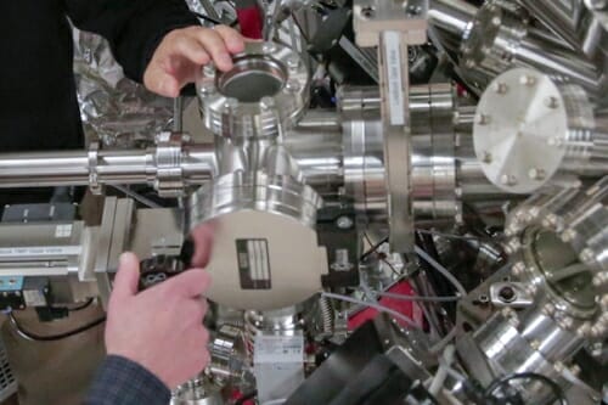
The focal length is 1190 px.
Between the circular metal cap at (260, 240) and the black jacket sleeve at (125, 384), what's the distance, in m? 0.20 m
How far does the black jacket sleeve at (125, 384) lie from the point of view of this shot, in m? I'd say 1.19 m.
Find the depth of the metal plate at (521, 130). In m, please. The camera is 1.10 m from the metal plate at (521, 130).
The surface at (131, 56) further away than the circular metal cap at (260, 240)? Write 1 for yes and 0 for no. 1
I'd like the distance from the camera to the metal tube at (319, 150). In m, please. Roughly 1.24 m.
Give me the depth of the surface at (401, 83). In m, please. 1.13 m or so.
